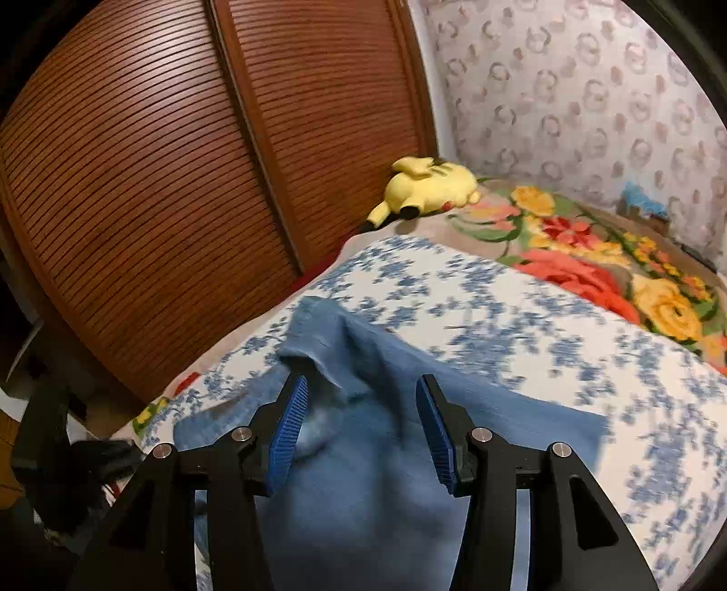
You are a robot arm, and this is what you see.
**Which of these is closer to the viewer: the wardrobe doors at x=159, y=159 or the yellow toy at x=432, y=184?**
The wardrobe doors

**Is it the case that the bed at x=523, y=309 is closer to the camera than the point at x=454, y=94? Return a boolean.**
True

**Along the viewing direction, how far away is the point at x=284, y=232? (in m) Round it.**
About 0.81 metres

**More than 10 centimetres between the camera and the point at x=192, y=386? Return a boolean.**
True

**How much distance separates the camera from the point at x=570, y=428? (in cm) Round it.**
About 13 centimetres

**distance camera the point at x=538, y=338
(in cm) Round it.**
About 23 centimetres

